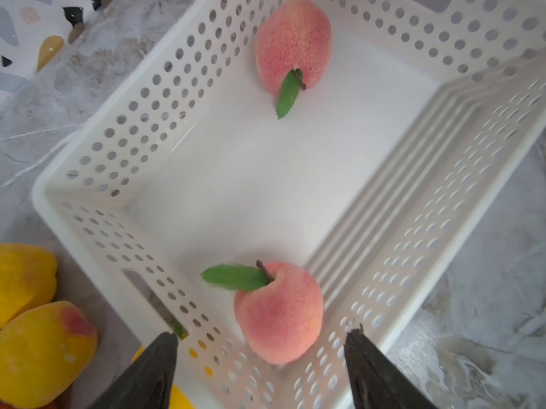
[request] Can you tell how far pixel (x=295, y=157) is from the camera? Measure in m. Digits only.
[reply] 0.235
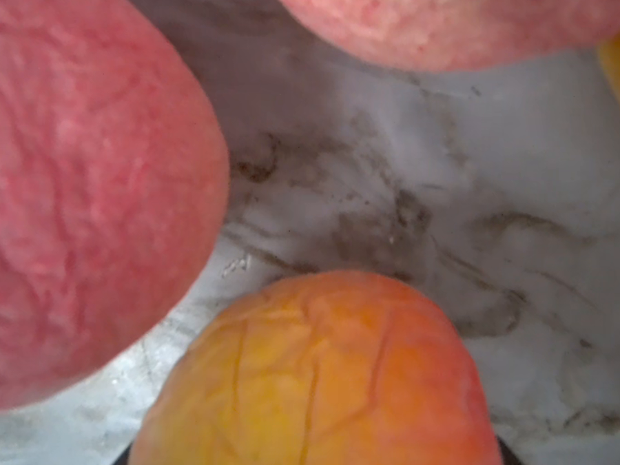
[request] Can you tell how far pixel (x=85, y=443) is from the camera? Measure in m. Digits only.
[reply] 0.127
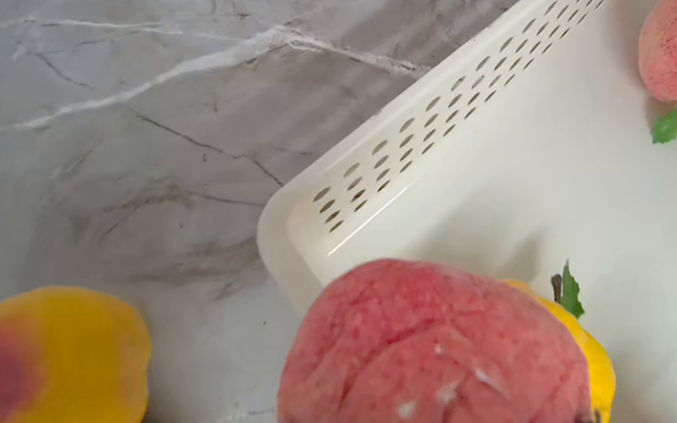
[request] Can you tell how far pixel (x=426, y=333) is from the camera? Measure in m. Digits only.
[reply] 0.087
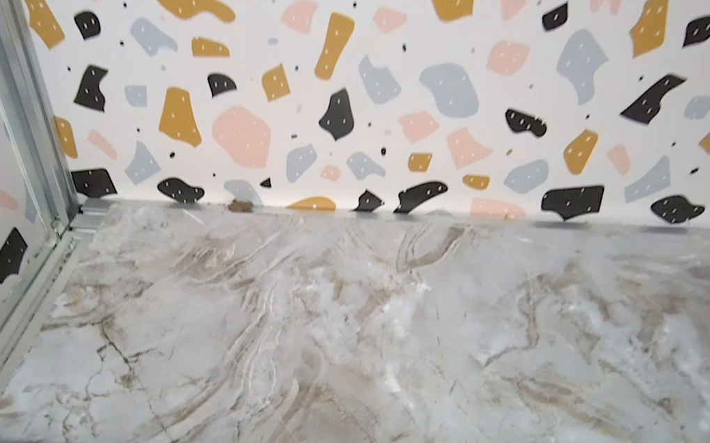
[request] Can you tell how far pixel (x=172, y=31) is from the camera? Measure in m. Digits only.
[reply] 0.401
